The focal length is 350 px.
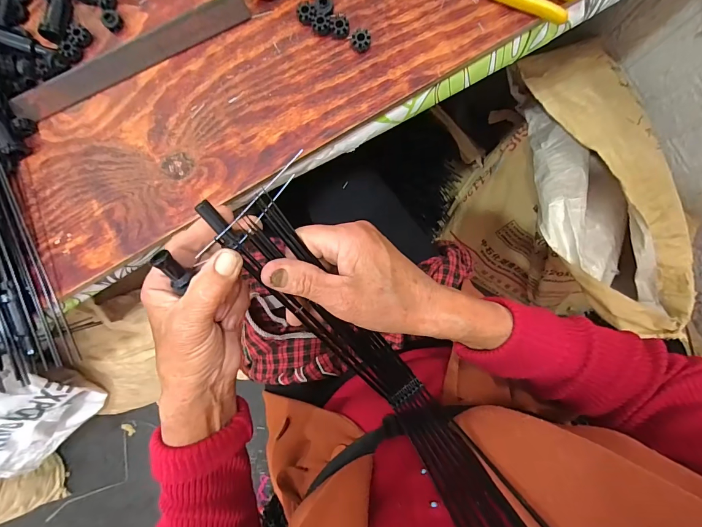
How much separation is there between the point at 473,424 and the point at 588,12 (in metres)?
0.437

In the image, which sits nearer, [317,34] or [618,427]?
[618,427]

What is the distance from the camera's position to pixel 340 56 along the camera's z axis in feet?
1.166

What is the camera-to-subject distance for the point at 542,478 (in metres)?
0.173

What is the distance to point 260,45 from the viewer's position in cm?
35.8

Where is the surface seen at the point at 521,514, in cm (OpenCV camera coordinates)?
(8.3, 12.2, 16.8)

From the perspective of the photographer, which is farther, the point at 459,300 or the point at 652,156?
the point at 652,156

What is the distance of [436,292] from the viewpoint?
9.34 inches

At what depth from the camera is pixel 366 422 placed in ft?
1.151

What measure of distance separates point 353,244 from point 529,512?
6.64 inches

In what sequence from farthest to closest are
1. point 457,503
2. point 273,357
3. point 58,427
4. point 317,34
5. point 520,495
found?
point 58,427, point 273,357, point 317,34, point 457,503, point 520,495

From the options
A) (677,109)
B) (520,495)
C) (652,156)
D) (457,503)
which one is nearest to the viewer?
(520,495)

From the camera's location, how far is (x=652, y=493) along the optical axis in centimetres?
14.3

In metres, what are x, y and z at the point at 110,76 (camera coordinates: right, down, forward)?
(-0.251, -0.195, 0.361)

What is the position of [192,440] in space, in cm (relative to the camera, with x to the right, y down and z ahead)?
(-12.0, 13.4, 26.2)

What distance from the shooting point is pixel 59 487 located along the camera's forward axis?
1.183m

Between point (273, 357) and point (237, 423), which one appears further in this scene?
point (273, 357)

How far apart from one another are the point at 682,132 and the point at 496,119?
1.118 ft

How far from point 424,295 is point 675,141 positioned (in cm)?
76.5

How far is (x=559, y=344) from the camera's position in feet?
0.817

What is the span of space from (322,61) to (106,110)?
0.768 ft

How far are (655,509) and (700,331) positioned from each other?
1.012m

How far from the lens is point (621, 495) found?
14.8 centimetres
